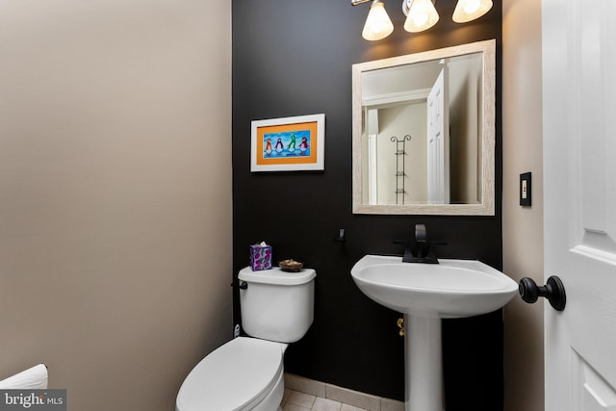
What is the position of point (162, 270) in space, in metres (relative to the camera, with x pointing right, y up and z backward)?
(-0.66, -0.29, -1.13)

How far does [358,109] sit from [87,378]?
157 centimetres

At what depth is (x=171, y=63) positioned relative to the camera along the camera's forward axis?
1.18 metres

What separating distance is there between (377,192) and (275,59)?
1008mm

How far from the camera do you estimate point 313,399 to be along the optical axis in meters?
1.40

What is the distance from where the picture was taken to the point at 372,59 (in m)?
1.32

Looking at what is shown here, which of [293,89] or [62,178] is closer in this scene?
[62,178]

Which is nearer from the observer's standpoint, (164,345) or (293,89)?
(164,345)

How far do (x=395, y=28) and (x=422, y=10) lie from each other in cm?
16

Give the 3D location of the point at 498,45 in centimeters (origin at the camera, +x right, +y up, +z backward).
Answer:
(86, 72, -113)

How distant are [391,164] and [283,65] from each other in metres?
0.87

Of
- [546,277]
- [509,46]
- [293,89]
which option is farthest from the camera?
[293,89]

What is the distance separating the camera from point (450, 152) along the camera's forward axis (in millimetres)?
1204

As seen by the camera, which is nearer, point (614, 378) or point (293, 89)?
point (614, 378)

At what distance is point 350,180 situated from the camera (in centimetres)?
136

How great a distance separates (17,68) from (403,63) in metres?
1.45

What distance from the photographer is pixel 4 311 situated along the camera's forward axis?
689mm

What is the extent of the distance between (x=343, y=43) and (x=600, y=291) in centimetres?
145

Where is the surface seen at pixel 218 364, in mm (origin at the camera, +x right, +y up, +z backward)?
(-380, -670, -1061)

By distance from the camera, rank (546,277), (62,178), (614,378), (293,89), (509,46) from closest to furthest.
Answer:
(614,378) < (546,277) < (62,178) < (509,46) < (293,89)

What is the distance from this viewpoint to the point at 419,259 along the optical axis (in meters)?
1.17

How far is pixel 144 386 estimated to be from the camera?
3.42ft

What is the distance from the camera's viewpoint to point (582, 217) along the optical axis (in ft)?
1.40
